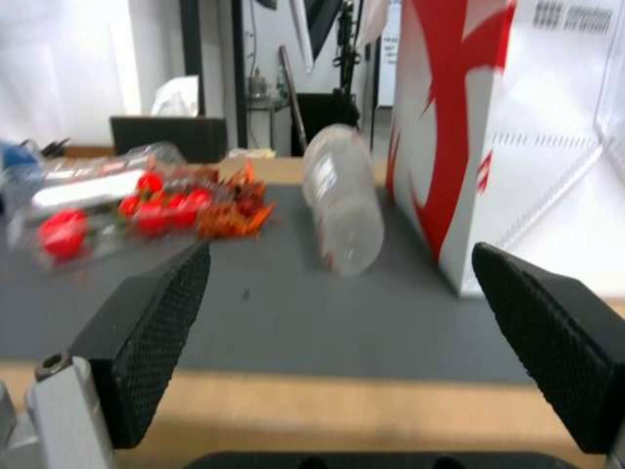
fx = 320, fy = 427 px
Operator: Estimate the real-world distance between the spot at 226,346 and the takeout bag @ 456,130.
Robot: 0.217 metres
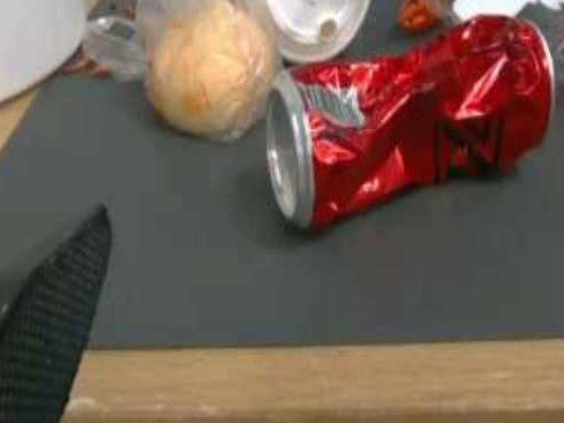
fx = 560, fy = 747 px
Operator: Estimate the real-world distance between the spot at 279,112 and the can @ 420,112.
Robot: 0.066 metres
